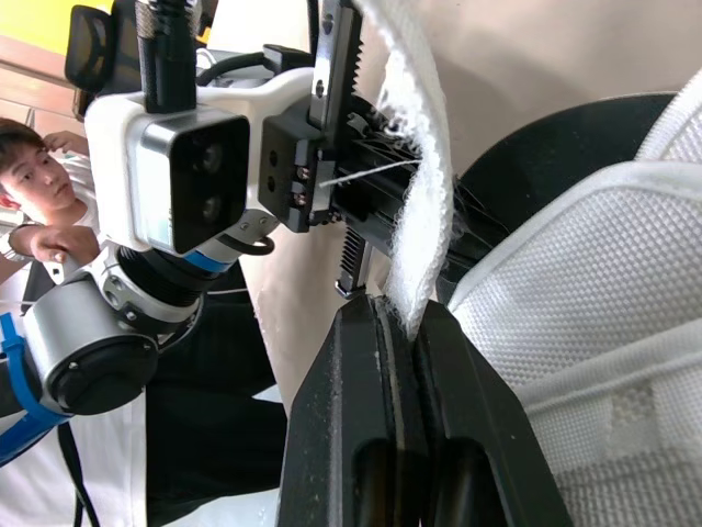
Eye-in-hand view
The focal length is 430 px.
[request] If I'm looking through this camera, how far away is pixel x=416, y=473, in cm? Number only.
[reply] 5.8
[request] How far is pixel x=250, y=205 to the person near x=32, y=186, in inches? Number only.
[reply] 40.0
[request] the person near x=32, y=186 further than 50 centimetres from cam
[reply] yes
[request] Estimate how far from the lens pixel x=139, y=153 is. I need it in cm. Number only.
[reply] 11.9
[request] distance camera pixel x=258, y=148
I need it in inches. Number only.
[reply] 6.1
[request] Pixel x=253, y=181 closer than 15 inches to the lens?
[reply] yes
